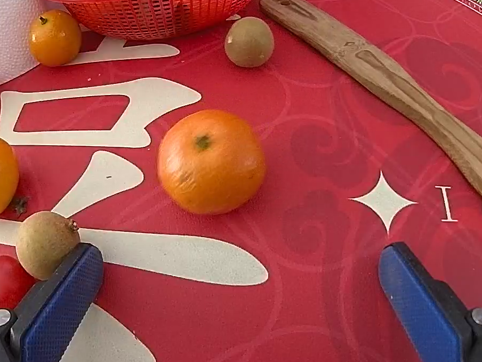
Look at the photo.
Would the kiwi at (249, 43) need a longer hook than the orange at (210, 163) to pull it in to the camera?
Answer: yes
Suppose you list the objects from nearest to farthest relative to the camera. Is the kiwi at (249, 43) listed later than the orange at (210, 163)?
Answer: yes
